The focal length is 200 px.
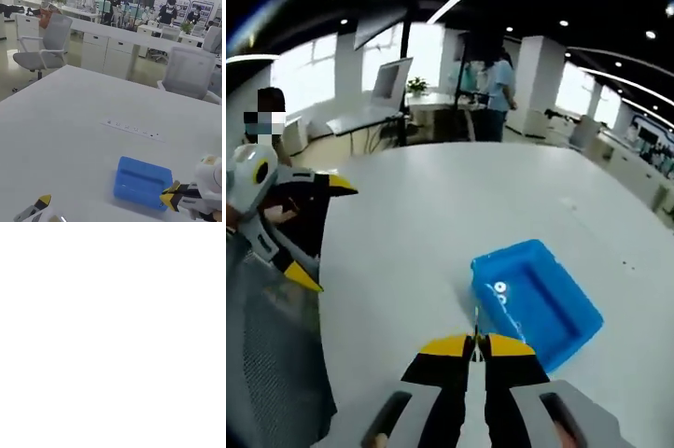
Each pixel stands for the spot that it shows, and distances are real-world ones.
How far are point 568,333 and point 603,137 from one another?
3.106 metres

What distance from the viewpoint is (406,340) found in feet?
0.703

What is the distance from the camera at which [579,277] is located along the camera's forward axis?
291mm

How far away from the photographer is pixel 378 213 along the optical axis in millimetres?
394

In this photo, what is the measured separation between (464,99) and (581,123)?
1356 millimetres

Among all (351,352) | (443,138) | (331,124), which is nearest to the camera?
(351,352)

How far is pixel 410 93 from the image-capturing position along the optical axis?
2.506 meters

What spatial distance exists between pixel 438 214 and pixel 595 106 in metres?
5.801

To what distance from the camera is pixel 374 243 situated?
33.3cm

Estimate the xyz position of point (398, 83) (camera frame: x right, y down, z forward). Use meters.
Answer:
(-0.215, -0.542, 0.606)

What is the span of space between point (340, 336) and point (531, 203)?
0.471 metres

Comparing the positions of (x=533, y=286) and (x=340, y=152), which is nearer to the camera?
(x=533, y=286)

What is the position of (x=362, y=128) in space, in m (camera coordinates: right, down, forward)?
(-0.321, -0.343, 0.601)

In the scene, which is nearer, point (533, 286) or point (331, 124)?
point (533, 286)

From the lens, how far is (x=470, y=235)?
35.8cm

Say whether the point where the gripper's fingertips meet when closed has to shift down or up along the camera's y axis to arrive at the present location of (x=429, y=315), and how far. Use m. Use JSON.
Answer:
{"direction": "down", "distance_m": 0.050}

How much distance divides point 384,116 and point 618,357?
93.3 cm

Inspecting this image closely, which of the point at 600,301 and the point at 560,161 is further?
the point at 560,161

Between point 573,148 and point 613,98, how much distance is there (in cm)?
443.4

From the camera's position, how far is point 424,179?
0.503 m

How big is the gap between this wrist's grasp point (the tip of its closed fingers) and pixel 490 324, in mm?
135

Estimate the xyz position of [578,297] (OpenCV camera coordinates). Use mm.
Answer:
(174, 100, 216)

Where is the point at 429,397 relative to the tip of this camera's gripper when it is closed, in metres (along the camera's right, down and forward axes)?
(-0.029, -0.015, -0.074)

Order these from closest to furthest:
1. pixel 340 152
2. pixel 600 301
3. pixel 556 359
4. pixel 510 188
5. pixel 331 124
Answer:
pixel 556 359
pixel 600 301
pixel 510 188
pixel 331 124
pixel 340 152

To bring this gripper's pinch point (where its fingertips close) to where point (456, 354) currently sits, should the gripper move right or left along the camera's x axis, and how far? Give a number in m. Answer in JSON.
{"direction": "left", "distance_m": 0.019}

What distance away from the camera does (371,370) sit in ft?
0.586

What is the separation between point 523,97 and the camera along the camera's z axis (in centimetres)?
301.1
